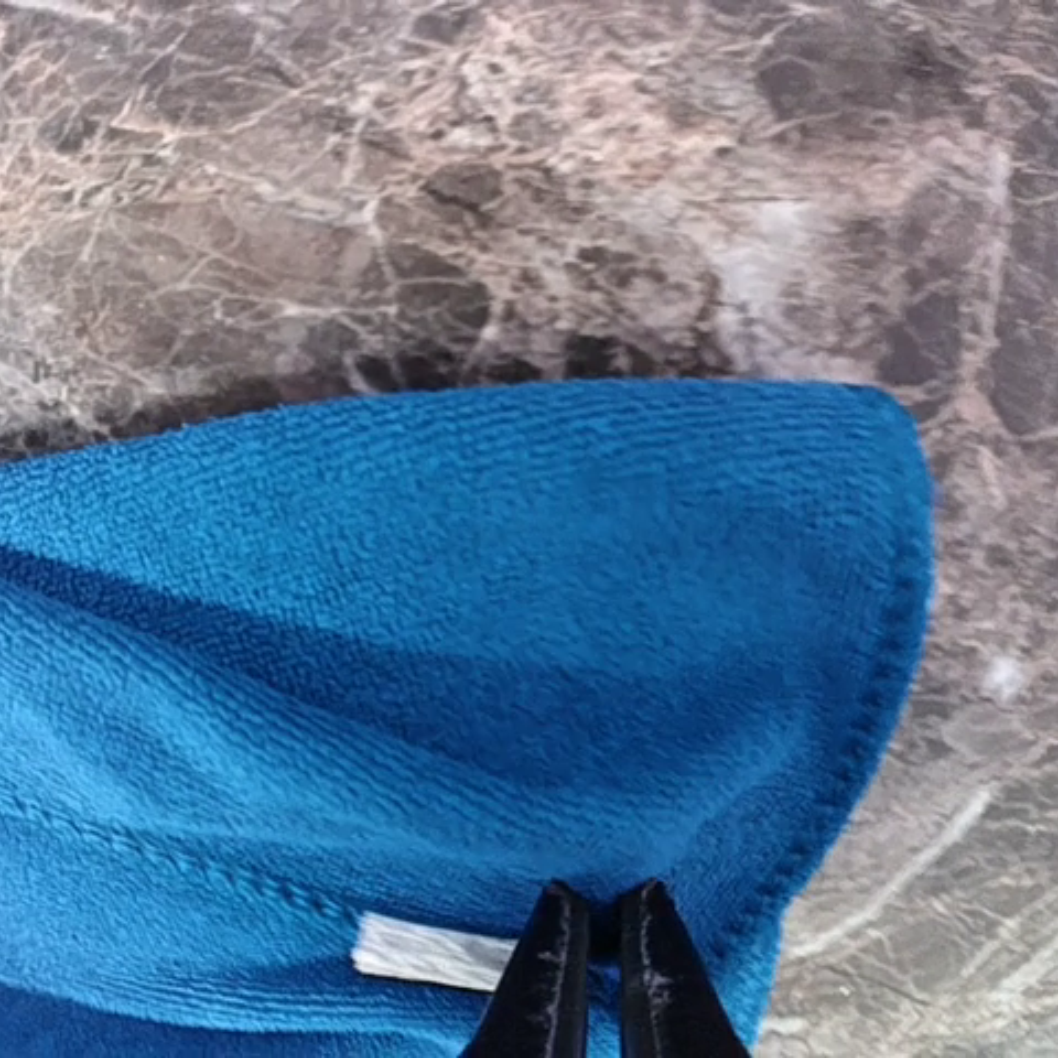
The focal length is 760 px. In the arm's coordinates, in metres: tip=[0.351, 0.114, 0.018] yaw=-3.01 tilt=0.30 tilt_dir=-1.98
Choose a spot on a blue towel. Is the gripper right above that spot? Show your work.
Blue towel: pixel (272, 677)
Where the gripper would land: (598, 891)
Error right in the picture ≈ -0.038 m
Error up in the picture ≈ 0.037 m
Picture right, in the arm's axes = (cos(yaw), sin(yaw)) = (cos(-3.01), sin(-3.01)) = (-0.991, -0.131)
Picture up, in the arm's axes = (-sin(yaw), cos(yaw)) = (0.131, -0.991)
Move = error right × picture right + error up × picture up = -0.038 × (-0.991, -0.131) + 0.037 × (0.131, -0.991) = (0.043, -0.032) m
New position = tip + move = (0.351, 0.114) + (0.043, -0.032) = (0.394, 0.082) m
Length of the move = √(0.043² + (-0.032)²) = 0.054 m
Lined up (within 0.02 m)? 0.054 ≥ 0.02, so no
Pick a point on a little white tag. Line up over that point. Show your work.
Little white tag: pixel (393, 948)
Where the gripper would land: (598, 891)
Error right in the picture ≈ -0.030 m
Error up in the picture ≈ -0.004 m
Picture right, in the arm's axes = (cos(yaw), sin(yaw)) = (cos(-3.01), sin(-3.01)) = (-0.991, -0.131)
Picture up, in the arm's axes = (-sin(yaw), cos(yaw)) = (0.131, -0.991)
Move = error right × picture right + error up × picture up = -0.030 × (-0.991, -0.131) + (-0.004) × (0.131, -0.991) = (0.029, 0.008) m
New position = tip + move = (0.351, 0.114) + (0.029, 0.008) = (0.380, 0.122) m
Length of the move = √(0.029² + 0.008²) = 0.030 m
Lined up to begin with (within 0.02 m)? 0.030 ≥ 0.02, so no
